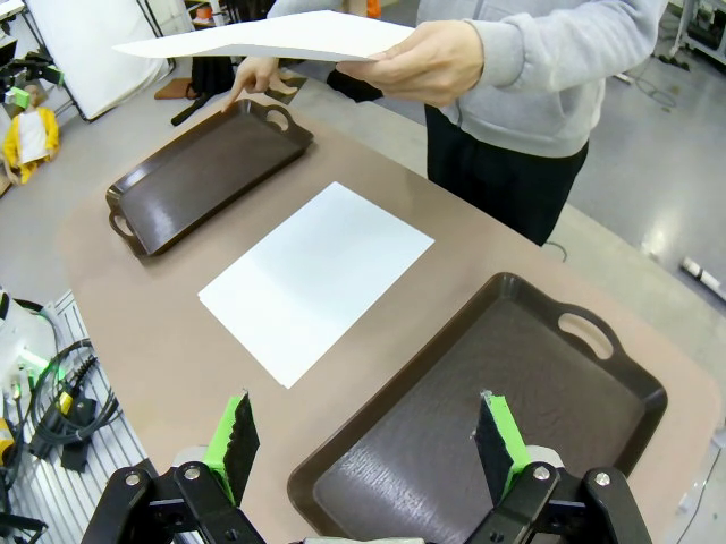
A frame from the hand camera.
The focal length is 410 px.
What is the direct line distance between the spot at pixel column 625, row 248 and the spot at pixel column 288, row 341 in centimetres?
~169.9 centimetres

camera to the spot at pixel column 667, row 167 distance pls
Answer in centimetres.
~189.1 centimetres

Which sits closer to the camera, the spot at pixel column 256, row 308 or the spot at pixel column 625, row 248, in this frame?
the spot at pixel column 256, row 308

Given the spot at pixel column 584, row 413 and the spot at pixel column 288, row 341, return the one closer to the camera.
the spot at pixel column 584, row 413

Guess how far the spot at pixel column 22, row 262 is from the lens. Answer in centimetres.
~207.3 centimetres

